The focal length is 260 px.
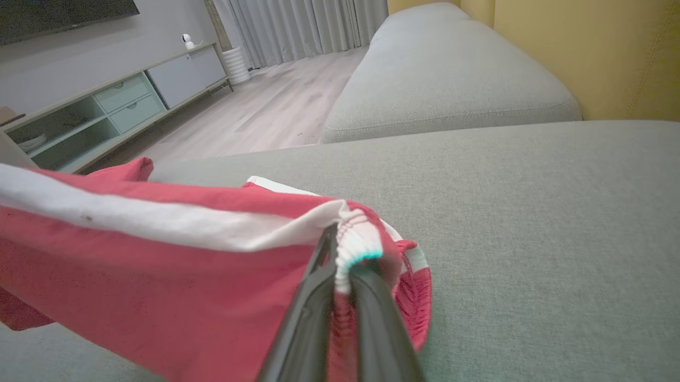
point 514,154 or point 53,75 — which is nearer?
point 514,154

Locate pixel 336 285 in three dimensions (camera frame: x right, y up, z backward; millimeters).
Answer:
(-1, -22, -77)

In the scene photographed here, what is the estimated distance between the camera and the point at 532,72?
576 millimetres

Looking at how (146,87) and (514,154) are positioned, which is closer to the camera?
(514,154)

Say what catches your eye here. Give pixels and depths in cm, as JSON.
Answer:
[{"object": "garment", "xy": [160, 265], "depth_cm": 12.2}]

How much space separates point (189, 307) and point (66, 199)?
0.081 meters

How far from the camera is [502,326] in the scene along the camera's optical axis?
0.179 meters

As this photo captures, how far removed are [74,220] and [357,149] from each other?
1.155 feet

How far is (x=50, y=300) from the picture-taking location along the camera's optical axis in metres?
0.148

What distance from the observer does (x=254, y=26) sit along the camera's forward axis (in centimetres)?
345.6

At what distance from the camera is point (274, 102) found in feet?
7.131

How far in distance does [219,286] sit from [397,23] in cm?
199.0

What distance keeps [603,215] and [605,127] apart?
0.210m

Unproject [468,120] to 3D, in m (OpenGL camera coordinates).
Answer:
(0.261, 0.186, -0.527)

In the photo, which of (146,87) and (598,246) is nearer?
(598,246)

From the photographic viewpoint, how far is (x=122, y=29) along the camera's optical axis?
2103mm

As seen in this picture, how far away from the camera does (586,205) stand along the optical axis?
23.5 cm

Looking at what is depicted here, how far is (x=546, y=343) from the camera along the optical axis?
0.542ft
